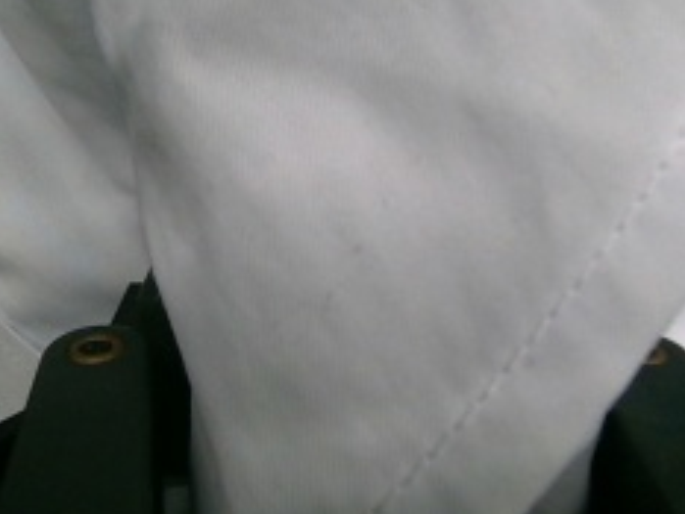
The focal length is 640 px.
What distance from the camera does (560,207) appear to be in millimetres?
59

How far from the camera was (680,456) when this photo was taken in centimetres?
6.3

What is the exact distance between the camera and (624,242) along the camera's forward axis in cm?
6.0

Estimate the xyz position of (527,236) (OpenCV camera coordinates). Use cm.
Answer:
(1.7, -0.2, 5.9)

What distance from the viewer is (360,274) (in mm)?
61

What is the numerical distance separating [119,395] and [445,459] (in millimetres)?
35

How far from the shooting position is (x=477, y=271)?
0.196ft

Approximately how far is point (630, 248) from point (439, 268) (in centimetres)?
1.7

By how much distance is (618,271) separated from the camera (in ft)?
0.198

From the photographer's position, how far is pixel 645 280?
6.1 centimetres

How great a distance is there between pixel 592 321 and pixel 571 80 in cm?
2.2

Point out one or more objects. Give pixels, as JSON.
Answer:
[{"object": "garment", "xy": [404, 192]}]

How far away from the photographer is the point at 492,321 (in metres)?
0.060

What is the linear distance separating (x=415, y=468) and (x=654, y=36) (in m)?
0.045

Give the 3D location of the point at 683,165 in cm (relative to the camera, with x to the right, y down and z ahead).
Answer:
(3.1, -0.8, 6.0)
